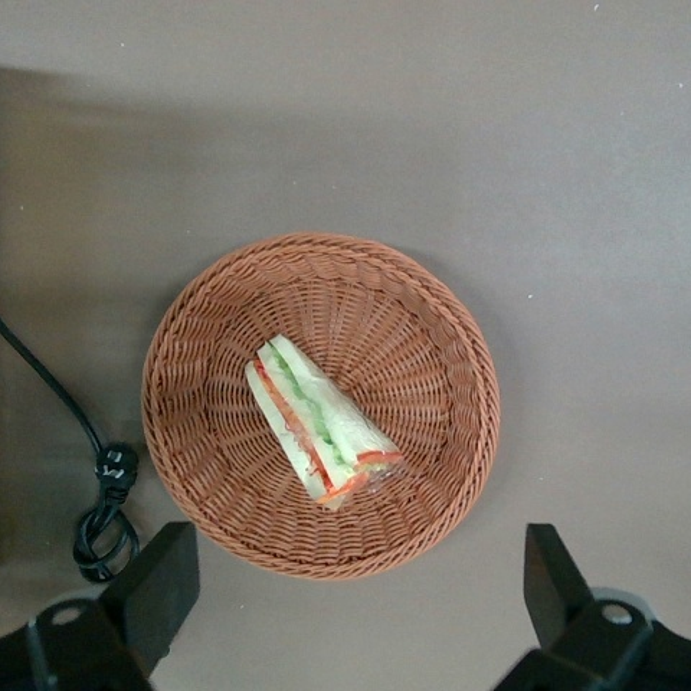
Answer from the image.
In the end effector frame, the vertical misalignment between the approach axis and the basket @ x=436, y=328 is 0.9 in up.
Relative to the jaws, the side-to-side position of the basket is 1.5 in right.
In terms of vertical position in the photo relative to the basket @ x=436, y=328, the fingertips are further down.
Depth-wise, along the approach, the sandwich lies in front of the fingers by 9.6 in.
